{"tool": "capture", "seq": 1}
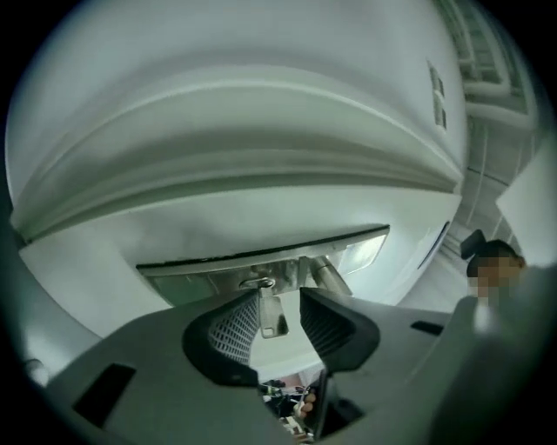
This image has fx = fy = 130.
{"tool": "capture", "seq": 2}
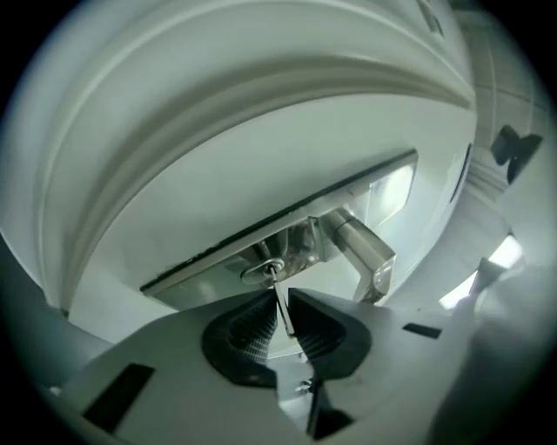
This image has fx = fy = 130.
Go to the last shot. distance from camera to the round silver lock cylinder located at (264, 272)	116 mm
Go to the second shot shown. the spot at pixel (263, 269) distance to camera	114 mm
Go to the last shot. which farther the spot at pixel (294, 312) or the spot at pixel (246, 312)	The spot at pixel (294, 312)
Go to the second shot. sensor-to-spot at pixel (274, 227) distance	100 mm
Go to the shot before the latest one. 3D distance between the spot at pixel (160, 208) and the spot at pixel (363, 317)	149 mm
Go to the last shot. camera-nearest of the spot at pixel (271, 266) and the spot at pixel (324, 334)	The spot at pixel (324, 334)
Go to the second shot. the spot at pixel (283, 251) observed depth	112 mm
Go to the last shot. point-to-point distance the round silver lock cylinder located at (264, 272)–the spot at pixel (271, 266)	9 mm
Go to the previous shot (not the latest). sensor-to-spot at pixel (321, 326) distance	67 mm
